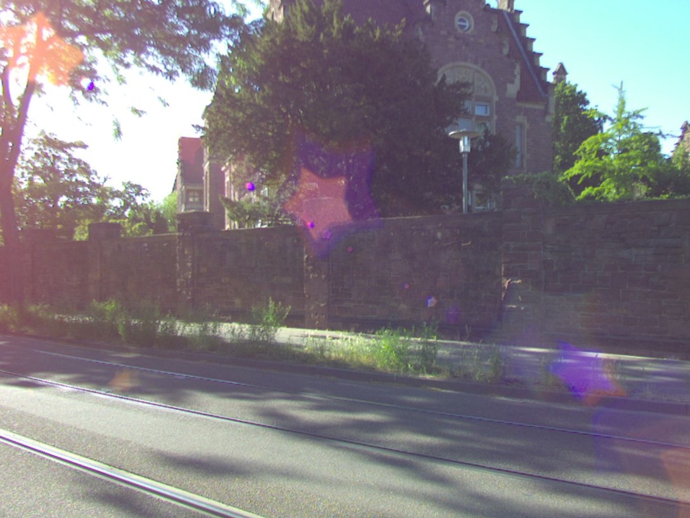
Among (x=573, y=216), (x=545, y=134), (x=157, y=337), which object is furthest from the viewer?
(x=545, y=134)

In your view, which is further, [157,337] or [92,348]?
[92,348]

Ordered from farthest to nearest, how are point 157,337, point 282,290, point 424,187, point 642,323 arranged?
point 424,187 → point 282,290 → point 157,337 → point 642,323

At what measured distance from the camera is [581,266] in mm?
9744

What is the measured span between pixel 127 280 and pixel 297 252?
7145 mm

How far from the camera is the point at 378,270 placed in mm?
12456

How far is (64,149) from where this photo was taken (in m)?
44.6

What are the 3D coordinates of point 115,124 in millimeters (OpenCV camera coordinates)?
(-7378, -4216, 20229)

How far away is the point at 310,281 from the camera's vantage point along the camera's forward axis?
13.5 metres

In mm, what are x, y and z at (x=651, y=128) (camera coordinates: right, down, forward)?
(22961, -9476, 45314)

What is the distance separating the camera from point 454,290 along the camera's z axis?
11330 millimetres

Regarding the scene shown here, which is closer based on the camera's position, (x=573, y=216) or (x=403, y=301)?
(x=573, y=216)

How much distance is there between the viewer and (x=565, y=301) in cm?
994

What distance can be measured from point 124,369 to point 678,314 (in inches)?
374

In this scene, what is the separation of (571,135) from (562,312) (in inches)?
2244

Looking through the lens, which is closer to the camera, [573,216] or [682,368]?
[682,368]

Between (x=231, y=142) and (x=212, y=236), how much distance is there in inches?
166

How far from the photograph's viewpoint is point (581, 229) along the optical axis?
9.73m

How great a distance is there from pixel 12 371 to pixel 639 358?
952 centimetres

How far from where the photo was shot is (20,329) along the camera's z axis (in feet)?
49.8

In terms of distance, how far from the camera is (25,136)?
1545 centimetres

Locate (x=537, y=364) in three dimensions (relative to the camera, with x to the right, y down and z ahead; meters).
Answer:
(2.71, 1.44, 8.58)

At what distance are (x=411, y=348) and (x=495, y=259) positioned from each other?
9.89ft
